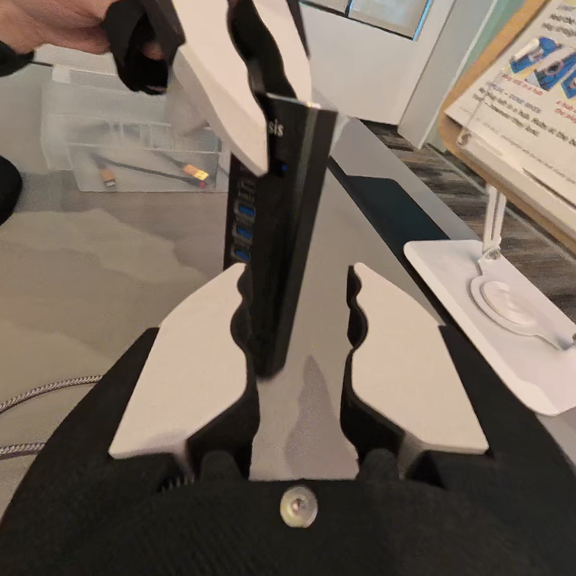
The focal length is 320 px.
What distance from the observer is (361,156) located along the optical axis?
0.56 m

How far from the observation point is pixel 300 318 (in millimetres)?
277

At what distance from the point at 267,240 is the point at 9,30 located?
0.631 ft

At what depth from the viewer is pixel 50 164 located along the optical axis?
29.4 centimetres

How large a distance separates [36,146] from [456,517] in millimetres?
471

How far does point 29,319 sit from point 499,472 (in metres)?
0.27

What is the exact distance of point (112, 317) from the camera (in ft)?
0.79

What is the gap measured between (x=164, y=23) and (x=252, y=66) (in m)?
0.06

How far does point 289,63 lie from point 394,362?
15.7 cm

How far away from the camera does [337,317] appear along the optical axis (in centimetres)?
28.7

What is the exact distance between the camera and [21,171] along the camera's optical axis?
327mm

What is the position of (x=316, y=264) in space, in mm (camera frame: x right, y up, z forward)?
(32, 24, 331)

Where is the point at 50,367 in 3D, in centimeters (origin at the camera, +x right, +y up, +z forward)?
(-14.6, -5.0, 20.7)

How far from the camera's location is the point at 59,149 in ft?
0.94

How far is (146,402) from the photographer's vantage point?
0.07 meters

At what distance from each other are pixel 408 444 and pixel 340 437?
16.6 cm

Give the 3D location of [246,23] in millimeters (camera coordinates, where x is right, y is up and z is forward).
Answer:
(-19, 130, 157)

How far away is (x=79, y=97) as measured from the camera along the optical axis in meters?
0.26
